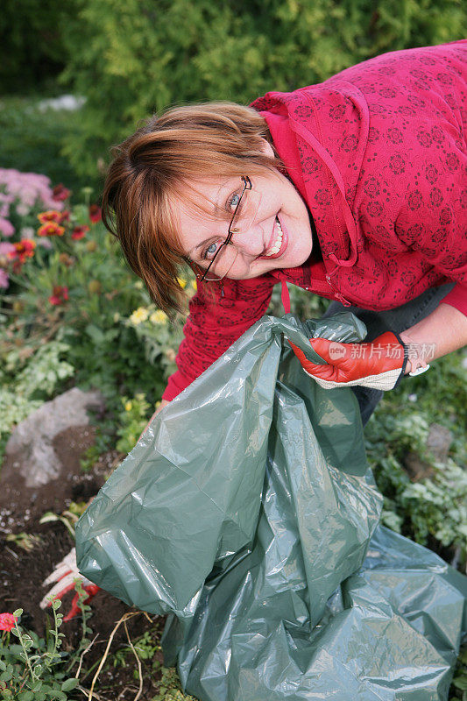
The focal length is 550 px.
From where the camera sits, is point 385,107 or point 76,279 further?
point 76,279

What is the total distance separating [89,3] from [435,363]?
330 cm

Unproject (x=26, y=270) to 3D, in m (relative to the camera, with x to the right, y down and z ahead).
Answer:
(-1.05, -0.41, 2.78)

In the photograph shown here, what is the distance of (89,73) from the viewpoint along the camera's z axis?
3924 millimetres

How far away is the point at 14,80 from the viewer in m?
9.83

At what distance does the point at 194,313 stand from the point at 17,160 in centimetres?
503

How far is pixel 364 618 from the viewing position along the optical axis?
1.44m

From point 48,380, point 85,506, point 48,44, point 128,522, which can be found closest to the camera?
point 128,522

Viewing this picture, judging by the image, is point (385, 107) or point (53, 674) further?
point (53, 674)

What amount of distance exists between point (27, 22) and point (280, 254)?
10.1 m

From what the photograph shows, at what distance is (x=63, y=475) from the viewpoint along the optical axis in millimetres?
2182

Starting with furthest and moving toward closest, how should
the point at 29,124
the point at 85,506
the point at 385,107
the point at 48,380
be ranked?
the point at 29,124 > the point at 48,380 > the point at 85,506 > the point at 385,107

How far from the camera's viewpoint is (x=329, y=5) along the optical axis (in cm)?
310

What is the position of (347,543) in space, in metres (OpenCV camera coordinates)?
(0.30, 0.51, 1.46)

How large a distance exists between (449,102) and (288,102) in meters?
0.36

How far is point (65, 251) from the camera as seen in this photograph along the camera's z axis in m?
3.19

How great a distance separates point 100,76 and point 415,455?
3374 millimetres

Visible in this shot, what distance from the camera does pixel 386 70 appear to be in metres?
1.25

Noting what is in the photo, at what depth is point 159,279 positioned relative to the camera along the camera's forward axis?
1306 millimetres

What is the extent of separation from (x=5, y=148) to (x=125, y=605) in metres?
5.83

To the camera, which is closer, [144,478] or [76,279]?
[144,478]

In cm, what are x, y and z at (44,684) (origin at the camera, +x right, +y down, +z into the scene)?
(-48, 85, 139)

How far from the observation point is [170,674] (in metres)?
1.53
